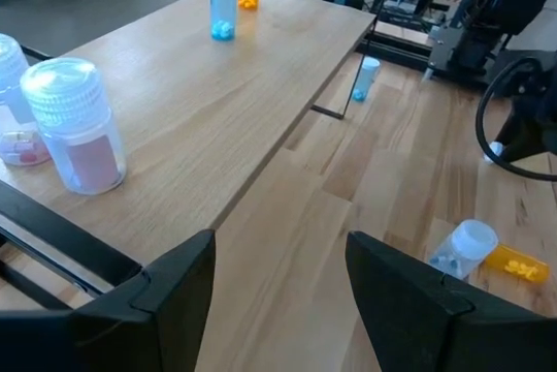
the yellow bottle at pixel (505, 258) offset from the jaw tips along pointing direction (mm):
191
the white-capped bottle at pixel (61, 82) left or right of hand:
left
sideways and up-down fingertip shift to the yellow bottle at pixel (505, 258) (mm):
238 right, then 123 down
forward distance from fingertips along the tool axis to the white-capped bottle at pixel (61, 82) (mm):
56
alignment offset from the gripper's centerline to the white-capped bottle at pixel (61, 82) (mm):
96 left, then 50 up
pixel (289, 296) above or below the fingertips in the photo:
below
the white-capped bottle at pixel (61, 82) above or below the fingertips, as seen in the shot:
above
